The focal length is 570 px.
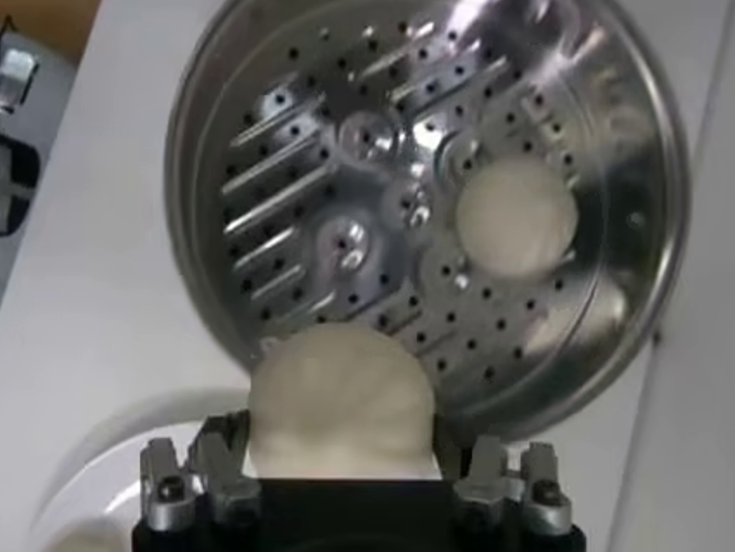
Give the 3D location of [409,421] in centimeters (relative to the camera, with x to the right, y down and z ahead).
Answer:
(1.5, 5.6, 21.9)

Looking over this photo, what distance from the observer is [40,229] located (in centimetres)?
48.2

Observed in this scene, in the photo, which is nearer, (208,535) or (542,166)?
(208,535)

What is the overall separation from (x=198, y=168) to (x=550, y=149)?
24.2 cm

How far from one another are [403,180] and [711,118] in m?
0.392

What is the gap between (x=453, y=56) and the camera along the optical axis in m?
0.399

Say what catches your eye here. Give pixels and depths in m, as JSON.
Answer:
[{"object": "held bun", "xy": [341, 404], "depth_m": 0.216}, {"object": "seated bun", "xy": [511, 218], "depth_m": 0.361}]

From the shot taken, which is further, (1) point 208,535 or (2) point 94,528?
(2) point 94,528

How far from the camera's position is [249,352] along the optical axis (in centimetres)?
30.1

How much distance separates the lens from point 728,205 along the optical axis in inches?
23.41

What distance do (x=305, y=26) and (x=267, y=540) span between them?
338mm

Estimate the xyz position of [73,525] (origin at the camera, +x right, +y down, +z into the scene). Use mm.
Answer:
(-246, 208, 443)

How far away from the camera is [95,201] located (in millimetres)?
493

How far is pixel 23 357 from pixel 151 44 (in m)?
0.309

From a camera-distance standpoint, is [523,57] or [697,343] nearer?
[523,57]

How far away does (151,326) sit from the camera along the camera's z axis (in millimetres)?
490

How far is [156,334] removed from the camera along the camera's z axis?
49.0 centimetres

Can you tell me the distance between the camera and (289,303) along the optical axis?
368mm
